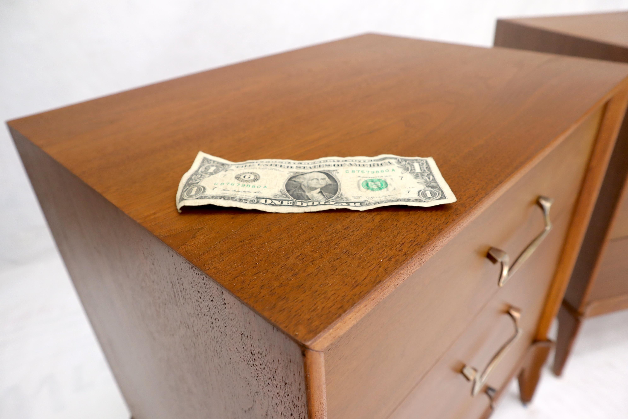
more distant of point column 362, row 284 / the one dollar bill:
one dollar bill
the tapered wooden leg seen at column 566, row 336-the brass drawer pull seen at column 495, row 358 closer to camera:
brass drawer pull
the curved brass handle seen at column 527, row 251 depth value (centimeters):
42.4
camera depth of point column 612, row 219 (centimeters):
58.9
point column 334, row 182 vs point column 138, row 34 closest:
point column 334, row 182
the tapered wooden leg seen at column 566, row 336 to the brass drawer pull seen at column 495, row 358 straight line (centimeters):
26.5
